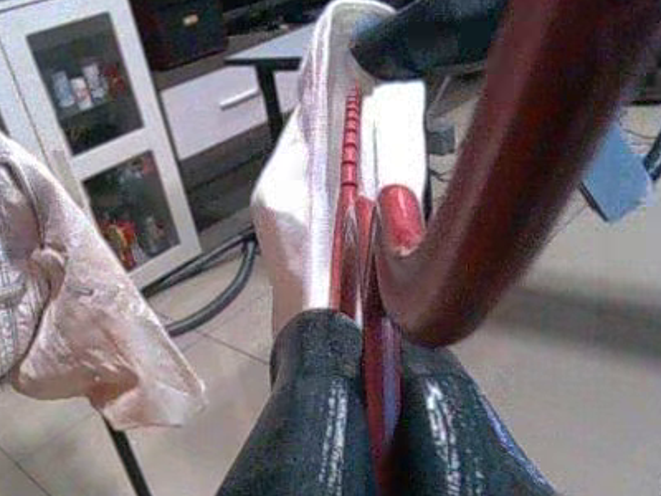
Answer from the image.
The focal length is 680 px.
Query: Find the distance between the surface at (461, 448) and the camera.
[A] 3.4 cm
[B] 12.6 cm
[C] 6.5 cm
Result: [C] 6.5 cm
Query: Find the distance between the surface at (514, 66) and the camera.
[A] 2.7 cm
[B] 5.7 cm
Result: [B] 5.7 cm
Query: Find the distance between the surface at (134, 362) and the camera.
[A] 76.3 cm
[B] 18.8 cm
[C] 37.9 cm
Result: [A] 76.3 cm
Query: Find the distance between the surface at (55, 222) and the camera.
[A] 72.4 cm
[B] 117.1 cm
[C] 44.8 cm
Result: [A] 72.4 cm
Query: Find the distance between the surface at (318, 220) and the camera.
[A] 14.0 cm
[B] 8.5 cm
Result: [A] 14.0 cm
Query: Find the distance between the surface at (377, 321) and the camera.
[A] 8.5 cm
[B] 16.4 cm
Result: [A] 8.5 cm
